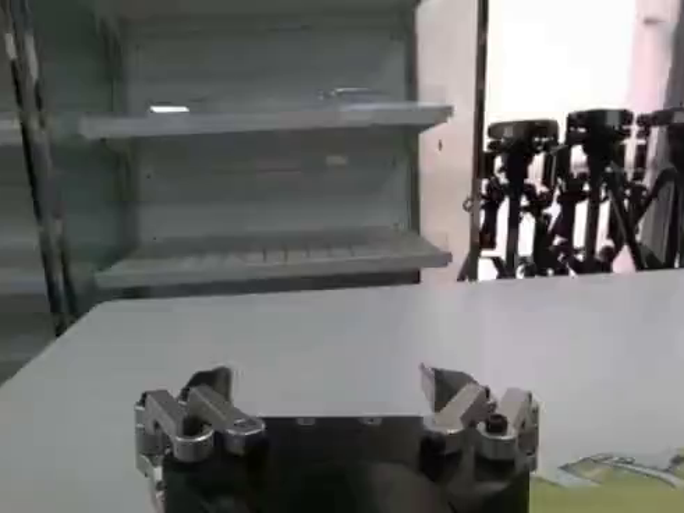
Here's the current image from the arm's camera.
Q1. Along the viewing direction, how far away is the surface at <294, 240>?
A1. Depth: 139.9 centimeters.

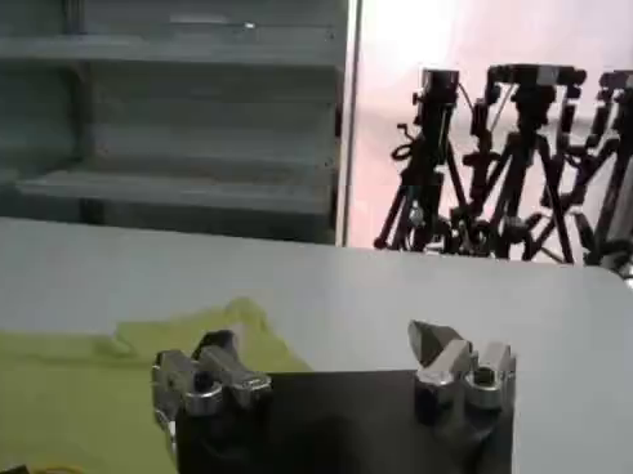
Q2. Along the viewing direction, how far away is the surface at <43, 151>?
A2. Depth: 132.7 centimeters.

